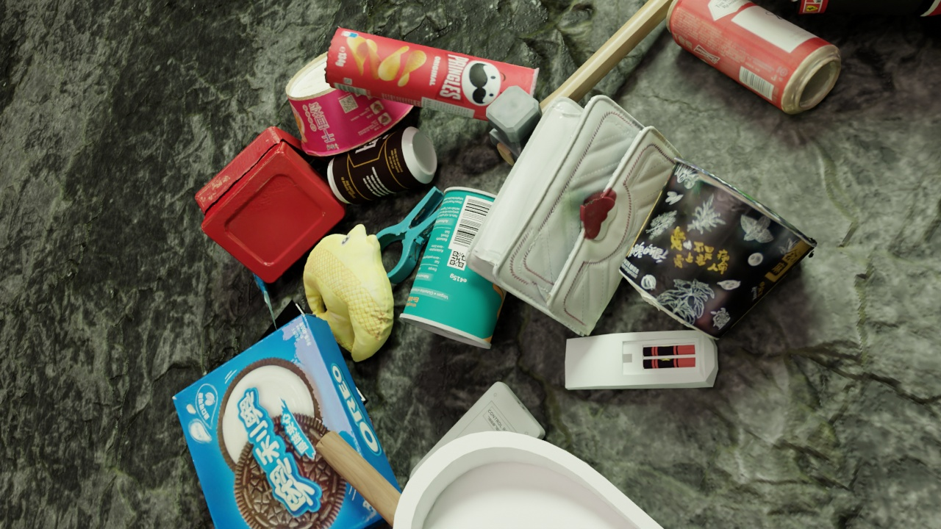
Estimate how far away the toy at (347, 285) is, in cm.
80.8
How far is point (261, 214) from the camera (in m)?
0.83
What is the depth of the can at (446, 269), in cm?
71.4
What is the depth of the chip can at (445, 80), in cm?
76.9
